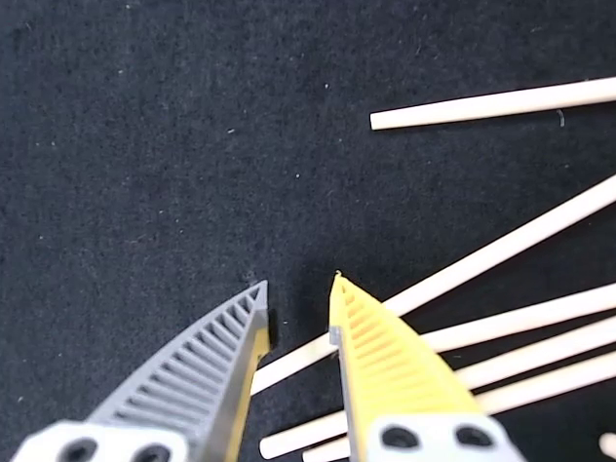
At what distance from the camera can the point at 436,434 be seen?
74 mm

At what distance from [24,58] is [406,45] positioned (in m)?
0.124

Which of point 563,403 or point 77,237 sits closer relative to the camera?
point 563,403

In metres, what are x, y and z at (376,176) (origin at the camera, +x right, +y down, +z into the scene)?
(0.020, -0.016, 0.129)

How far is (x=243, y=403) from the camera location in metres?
0.096

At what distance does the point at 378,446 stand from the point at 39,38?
15.8 cm

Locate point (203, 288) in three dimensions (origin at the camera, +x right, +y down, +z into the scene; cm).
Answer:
(-3.2, 1.8, 13.7)

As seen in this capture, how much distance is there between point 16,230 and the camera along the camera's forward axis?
0.479 feet

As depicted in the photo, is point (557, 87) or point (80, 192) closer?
point (557, 87)

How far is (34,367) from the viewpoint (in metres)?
0.145

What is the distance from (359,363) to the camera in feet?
0.311

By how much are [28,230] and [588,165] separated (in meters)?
0.170

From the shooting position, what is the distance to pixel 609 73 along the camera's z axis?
120mm

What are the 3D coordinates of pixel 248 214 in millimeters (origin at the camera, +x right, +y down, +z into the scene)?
(-18, -5, 135)

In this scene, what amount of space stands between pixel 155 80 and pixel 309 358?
9.8 centimetres

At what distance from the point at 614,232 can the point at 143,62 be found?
0.145m

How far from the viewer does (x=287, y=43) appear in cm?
13.2

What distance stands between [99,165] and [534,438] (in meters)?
0.152

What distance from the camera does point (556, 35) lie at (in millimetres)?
122

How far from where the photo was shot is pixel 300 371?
13.3cm

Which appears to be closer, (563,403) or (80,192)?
(563,403)
